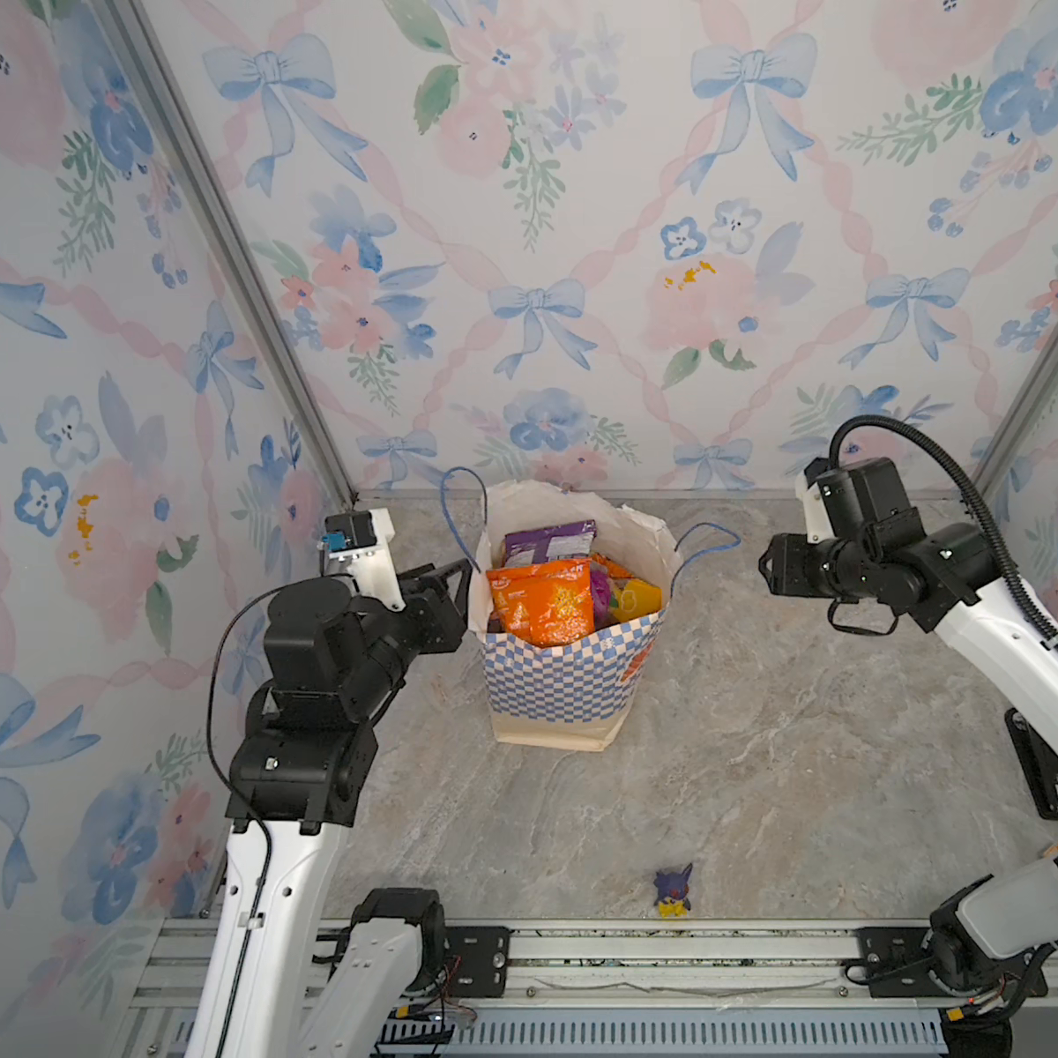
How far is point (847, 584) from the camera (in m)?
0.620
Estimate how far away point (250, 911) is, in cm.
41.0
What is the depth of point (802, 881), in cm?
81.5
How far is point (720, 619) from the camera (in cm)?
106.3
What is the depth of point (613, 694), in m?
0.820
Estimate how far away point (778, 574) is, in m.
0.698
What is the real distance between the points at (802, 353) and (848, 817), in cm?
69.5
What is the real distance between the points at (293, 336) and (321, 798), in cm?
82.4
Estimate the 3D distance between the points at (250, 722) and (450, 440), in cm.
77.2
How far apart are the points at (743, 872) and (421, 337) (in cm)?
89.3
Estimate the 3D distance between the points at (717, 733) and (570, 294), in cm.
67.5
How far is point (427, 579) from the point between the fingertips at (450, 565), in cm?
8.5
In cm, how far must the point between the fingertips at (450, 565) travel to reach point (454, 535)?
9.0
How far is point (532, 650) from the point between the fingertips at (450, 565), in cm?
13.1
